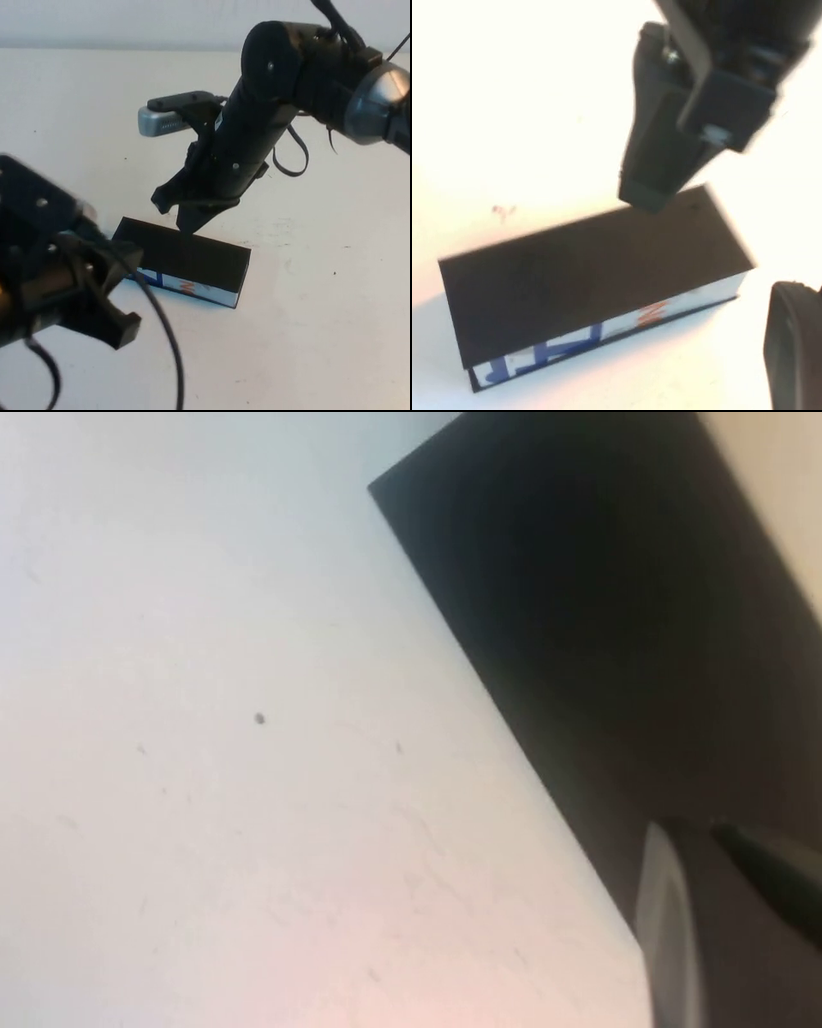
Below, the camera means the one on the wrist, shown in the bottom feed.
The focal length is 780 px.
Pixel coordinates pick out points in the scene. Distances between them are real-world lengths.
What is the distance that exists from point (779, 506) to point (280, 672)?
0.16 m

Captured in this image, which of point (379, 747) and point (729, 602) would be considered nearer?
point (729, 602)

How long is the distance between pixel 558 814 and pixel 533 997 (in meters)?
0.06

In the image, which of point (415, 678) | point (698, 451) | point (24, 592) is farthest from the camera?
point (24, 592)

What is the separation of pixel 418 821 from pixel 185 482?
0.456ft

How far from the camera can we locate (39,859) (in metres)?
0.31

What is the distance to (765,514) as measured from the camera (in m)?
0.20

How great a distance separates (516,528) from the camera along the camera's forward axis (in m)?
0.22

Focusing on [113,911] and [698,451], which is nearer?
[698,451]

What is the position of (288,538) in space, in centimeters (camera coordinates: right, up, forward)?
(-3.9, 6.5, 25.5)

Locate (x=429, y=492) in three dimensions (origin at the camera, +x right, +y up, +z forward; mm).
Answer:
(6, 73, 234)

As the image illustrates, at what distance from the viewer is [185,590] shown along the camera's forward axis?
27.1 cm

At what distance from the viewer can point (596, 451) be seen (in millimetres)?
215

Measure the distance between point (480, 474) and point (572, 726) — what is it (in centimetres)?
7.8

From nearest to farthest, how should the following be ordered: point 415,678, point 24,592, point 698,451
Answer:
1. point 698,451
2. point 415,678
3. point 24,592

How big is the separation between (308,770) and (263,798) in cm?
2.0

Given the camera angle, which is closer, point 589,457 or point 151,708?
point 589,457

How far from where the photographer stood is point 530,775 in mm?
238

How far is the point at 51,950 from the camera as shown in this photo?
0.31 m

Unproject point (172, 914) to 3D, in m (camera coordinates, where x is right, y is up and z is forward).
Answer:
(-0.088, -0.066, 0.292)

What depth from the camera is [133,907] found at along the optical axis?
0.30 m

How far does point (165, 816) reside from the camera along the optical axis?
0.937 ft

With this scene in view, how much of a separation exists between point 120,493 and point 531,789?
0.18 meters
